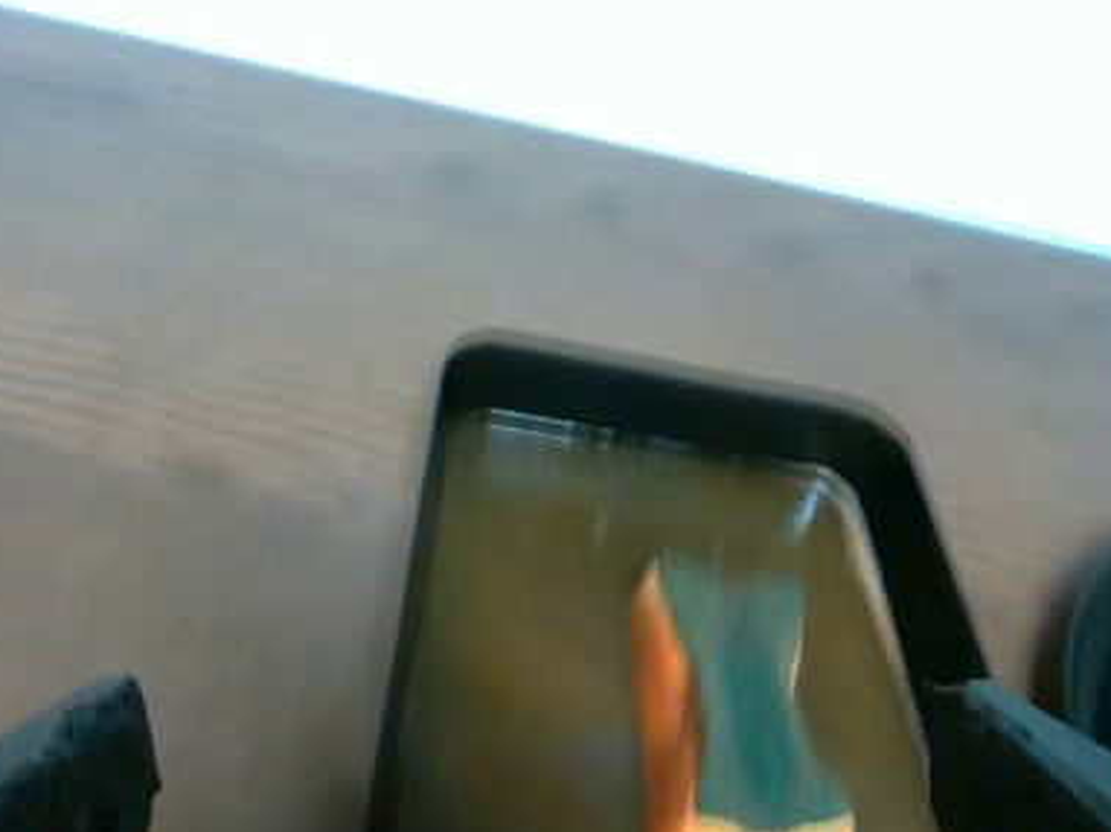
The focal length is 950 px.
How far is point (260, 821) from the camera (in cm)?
25.3
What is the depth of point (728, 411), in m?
0.379
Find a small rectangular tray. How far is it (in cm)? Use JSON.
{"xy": [612, 458], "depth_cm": 38.2}
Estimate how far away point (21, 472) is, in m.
0.319
